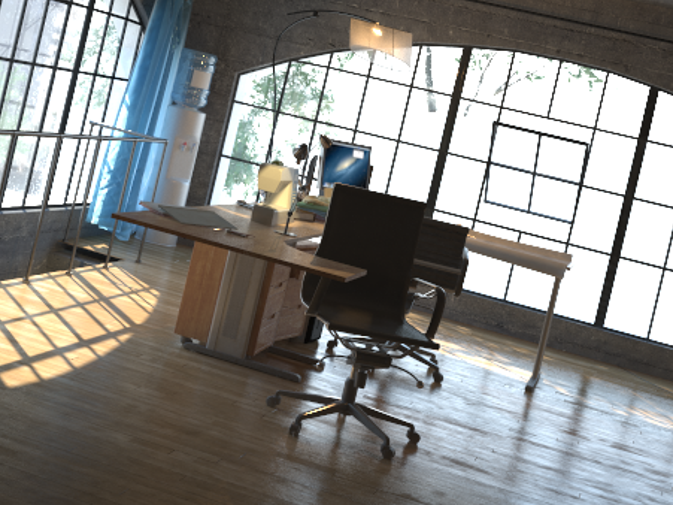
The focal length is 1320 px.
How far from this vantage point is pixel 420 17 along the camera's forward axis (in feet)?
31.5

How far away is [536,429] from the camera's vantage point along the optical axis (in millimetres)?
6732

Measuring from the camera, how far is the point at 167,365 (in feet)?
20.1

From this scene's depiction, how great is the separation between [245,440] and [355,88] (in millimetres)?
20715

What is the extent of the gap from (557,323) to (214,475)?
523 cm

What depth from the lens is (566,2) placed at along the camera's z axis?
369 inches

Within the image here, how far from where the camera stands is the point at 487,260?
21691 mm

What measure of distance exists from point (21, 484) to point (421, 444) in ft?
7.20

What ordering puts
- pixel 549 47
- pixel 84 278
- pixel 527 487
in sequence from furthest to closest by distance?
pixel 549 47
pixel 84 278
pixel 527 487

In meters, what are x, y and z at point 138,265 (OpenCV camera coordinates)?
(-1.31, 0.08, 8.69)

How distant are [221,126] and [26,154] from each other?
2528 cm

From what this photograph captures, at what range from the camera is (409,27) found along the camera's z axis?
31.6 ft

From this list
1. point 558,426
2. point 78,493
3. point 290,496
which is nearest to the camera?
point 78,493

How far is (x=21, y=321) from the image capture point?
6262 millimetres

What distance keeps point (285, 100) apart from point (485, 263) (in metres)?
14.8

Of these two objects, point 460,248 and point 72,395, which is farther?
point 460,248

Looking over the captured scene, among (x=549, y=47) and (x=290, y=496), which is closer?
(x=290, y=496)

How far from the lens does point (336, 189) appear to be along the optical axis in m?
5.77

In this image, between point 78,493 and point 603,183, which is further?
point 603,183

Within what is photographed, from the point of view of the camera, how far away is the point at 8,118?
32.9 m

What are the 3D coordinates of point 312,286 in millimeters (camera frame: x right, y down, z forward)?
(-107, 144, 5868)

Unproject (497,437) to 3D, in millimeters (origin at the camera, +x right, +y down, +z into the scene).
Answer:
(752, 852, 6360)

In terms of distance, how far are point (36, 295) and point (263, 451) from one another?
7.54ft
